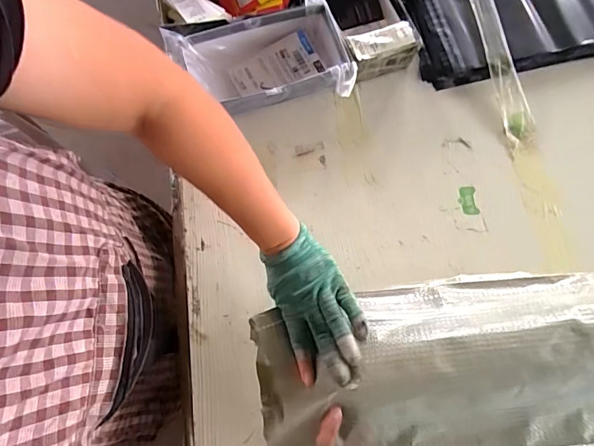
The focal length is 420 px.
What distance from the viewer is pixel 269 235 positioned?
0.459 m

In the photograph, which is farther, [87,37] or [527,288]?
[527,288]

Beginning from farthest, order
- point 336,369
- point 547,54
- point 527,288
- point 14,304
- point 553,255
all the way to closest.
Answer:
point 547,54, point 553,255, point 527,288, point 336,369, point 14,304

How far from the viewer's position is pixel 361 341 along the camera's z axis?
1.473 feet

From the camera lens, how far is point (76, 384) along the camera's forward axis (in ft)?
0.924

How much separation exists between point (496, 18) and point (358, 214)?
0.358 m

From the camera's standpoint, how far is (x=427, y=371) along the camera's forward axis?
0.435 meters

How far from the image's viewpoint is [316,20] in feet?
1.912

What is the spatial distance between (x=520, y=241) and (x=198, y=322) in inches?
16.69

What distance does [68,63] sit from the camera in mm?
291

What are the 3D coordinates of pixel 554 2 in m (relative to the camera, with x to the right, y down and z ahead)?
(0.390, -0.335, 0.638)

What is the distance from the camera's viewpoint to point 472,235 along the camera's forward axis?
0.561 meters

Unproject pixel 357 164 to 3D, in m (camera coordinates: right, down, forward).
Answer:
(0.084, -0.083, 0.587)

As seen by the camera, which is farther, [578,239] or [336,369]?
[578,239]

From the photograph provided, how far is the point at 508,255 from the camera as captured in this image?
1.806ft

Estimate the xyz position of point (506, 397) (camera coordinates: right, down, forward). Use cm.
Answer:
(20.9, 17.3, 44.0)

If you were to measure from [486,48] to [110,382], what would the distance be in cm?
63.1

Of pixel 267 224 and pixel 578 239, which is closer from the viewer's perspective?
pixel 267 224

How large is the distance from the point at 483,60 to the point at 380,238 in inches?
12.09

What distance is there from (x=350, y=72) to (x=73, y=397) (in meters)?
0.479

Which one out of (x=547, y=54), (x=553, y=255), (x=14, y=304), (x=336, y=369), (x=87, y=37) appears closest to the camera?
(x=14, y=304)

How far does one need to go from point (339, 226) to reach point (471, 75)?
300mm

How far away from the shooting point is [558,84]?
60.9 centimetres
